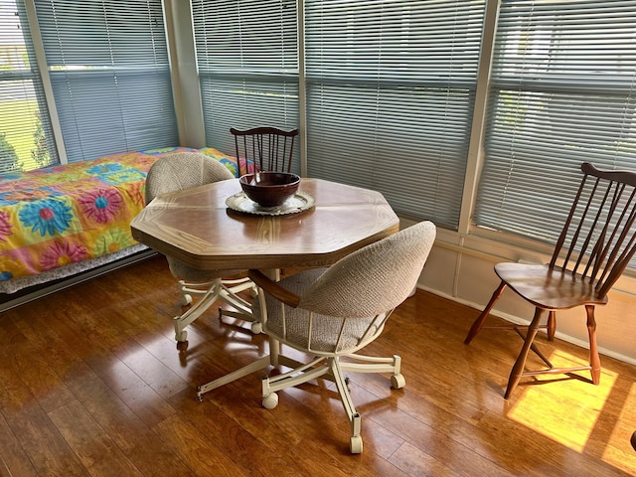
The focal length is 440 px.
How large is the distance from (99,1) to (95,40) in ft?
0.94

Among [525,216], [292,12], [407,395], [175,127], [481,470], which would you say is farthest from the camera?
[175,127]

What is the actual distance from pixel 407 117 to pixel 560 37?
2.88 ft

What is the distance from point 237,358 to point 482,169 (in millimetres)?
1649

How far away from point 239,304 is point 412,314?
991mm

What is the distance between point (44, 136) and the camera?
11.0 feet

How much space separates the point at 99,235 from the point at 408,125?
6.61 feet

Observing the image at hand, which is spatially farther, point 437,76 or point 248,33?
point 248,33

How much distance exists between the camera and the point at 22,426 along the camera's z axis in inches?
70.5

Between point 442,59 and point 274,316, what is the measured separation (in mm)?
1710

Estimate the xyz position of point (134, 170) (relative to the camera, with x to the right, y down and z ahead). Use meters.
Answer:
(-1.32, -0.49, 3.20)

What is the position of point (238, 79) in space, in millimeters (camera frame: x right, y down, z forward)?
(-644, -1277, 3580)

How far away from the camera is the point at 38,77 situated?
325cm

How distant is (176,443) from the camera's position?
170 centimetres

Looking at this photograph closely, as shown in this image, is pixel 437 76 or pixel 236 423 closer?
pixel 236 423

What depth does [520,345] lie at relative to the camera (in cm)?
228

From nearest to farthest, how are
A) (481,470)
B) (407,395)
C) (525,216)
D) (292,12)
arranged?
(481,470) < (407,395) < (525,216) < (292,12)

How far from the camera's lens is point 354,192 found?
2176mm

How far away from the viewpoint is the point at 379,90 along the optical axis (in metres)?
2.74

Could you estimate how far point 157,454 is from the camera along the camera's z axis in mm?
1654

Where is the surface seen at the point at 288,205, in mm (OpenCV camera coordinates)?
(-129, -146, 1952)

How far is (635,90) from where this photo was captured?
1.89 metres
